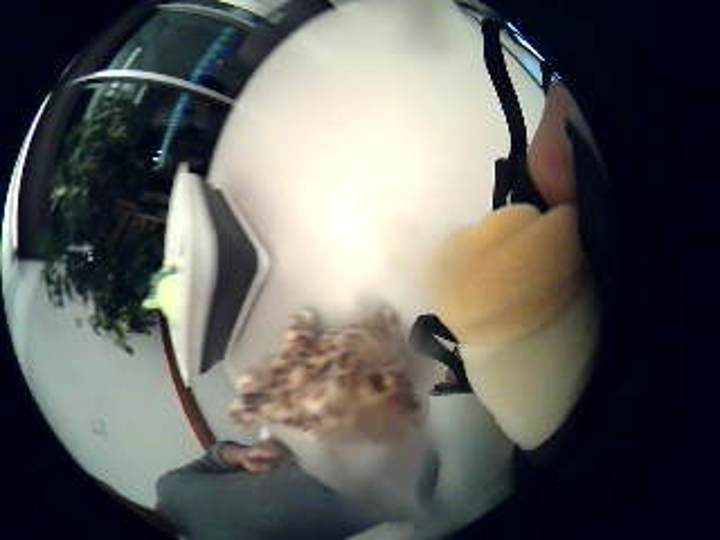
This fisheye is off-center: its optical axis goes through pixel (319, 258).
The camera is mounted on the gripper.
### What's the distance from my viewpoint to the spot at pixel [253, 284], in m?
The camera is 0.225 m from the spot at pixel [253, 284].

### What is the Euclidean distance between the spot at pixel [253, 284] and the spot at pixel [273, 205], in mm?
~110 mm

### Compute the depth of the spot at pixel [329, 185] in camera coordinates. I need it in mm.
Maybe 166 mm.

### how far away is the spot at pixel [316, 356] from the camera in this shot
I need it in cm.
Looks like 11.5 cm.

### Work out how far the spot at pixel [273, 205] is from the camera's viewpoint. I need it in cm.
I'd say 22.6 cm.

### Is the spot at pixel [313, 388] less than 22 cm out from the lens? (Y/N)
Y

